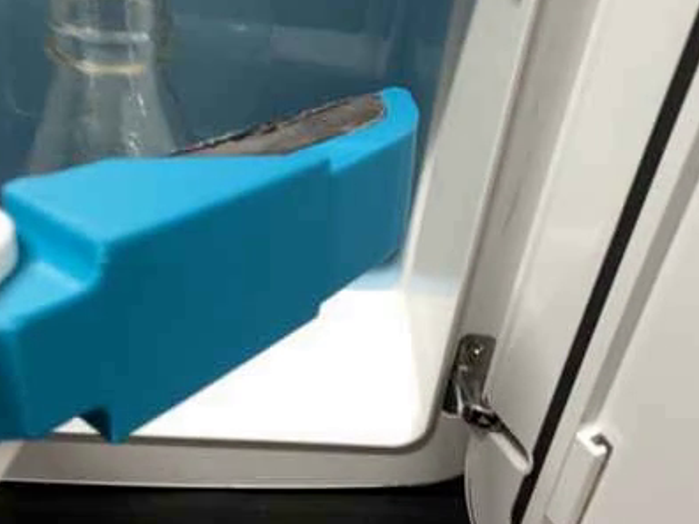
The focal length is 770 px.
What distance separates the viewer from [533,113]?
0.199 metres

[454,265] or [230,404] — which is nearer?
[454,265]

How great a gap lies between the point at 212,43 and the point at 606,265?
26.8cm

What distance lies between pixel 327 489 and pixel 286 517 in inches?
0.70

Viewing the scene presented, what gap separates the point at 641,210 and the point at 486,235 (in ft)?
0.188

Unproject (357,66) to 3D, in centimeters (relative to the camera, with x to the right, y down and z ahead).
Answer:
(0.4, -10.4, 40.0)

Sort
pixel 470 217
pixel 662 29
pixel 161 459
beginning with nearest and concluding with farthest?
pixel 662 29
pixel 470 217
pixel 161 459

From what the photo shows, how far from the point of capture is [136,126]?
0.236m

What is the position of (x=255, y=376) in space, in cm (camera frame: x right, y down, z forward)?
(-3.4, 4.2, 29.1)

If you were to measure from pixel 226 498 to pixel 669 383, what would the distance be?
164 millimetres

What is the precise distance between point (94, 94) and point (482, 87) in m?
0.115

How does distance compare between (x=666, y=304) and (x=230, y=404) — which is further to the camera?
(x=230, y=404)

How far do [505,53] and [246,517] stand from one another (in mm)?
179

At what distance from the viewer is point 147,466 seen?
274 mm

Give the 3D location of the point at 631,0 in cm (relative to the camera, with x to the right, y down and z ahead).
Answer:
(6.3, -5.9, 16.7)

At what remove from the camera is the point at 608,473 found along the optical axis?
205mm

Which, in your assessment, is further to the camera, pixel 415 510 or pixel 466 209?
pixel 415 510

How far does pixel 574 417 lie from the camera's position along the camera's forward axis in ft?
0.666

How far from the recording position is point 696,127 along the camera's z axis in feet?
0.505

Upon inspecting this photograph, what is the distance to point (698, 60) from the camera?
153 millimetres

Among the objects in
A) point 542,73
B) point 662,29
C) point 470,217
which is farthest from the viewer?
point 470,217

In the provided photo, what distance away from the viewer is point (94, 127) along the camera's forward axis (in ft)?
0.767

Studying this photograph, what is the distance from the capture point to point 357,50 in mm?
394
